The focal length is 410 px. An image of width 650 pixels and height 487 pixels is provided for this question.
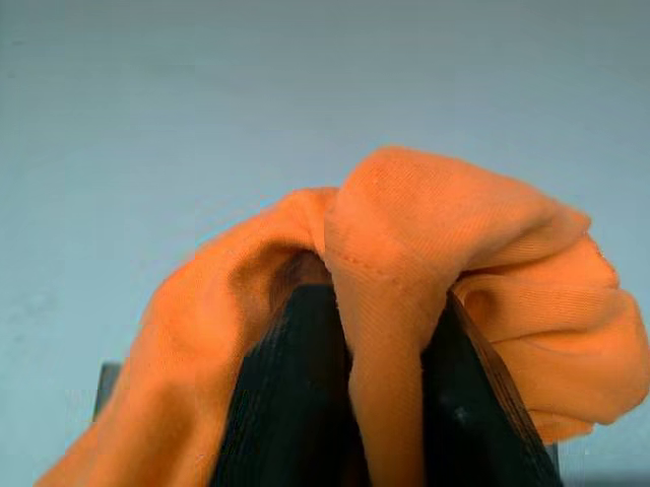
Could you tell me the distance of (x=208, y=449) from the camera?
81mm

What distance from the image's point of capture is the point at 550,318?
90 mm

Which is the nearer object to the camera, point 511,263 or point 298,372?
point 298,372

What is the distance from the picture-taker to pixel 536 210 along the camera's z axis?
7.8 centimetres

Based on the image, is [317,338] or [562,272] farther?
[562,272]

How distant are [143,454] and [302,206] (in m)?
0.059

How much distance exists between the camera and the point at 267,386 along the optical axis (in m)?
0.057

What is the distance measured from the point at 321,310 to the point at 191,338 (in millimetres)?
36

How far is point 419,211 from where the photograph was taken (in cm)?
6.7

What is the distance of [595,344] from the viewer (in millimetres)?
94

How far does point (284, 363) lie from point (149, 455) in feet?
0.147

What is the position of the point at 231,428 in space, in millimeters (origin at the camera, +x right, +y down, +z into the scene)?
(-13, 26, 55)

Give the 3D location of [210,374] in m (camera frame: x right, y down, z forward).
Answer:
(-0.021, 0.025, 0.073)

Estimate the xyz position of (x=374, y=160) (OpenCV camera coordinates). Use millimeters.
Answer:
(9, -14, 73)

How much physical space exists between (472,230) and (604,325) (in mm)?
51

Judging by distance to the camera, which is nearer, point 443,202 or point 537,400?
point 443,202

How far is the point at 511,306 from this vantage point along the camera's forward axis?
0.090 m

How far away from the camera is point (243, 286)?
91mm

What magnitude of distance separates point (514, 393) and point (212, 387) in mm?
51

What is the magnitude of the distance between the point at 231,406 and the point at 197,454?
33 millimetres

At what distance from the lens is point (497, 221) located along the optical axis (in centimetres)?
7.1
